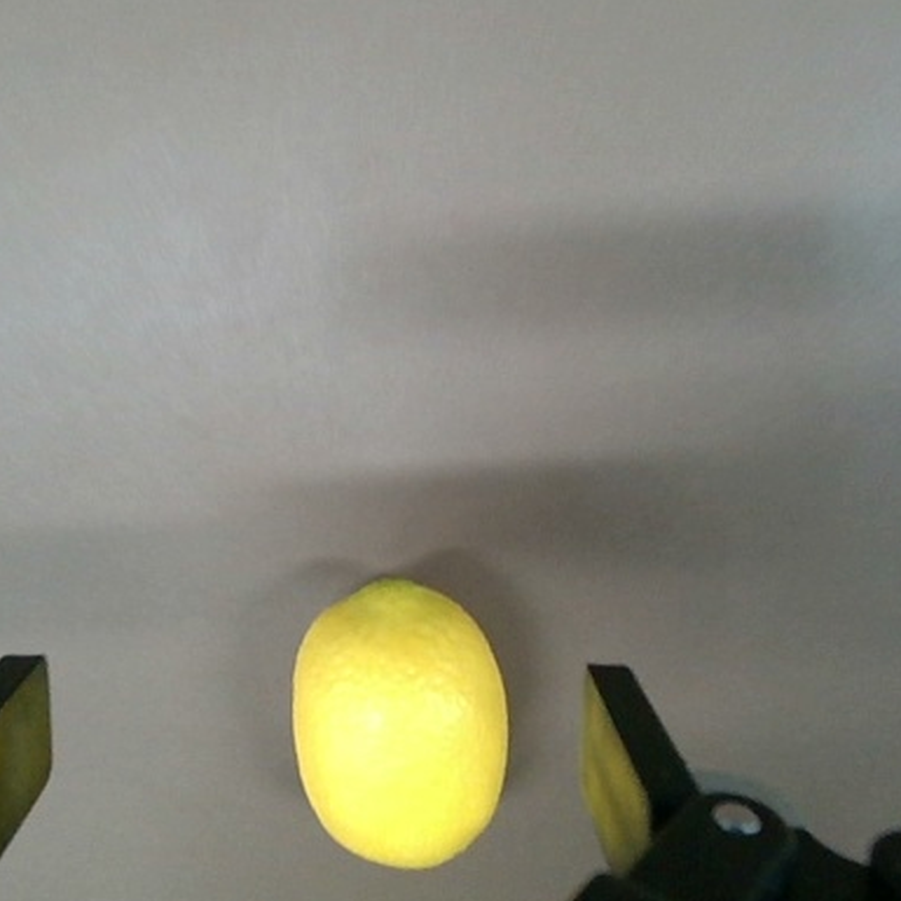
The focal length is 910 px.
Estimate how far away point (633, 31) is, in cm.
26.1
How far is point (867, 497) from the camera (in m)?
0.269
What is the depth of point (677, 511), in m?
0.274
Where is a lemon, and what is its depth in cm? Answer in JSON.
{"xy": [401, 705], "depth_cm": 22.9}
